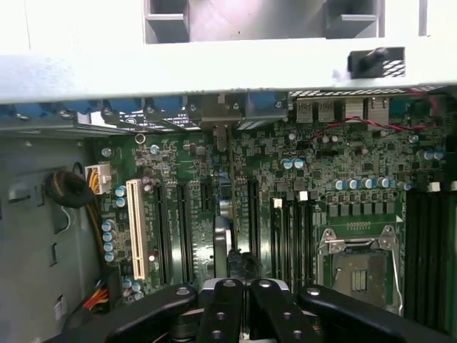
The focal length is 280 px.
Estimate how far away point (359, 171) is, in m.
0.250
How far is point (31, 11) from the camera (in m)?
0.253
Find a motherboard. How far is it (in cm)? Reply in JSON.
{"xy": [307, 191], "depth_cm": 24.9}
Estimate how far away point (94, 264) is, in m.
0.246
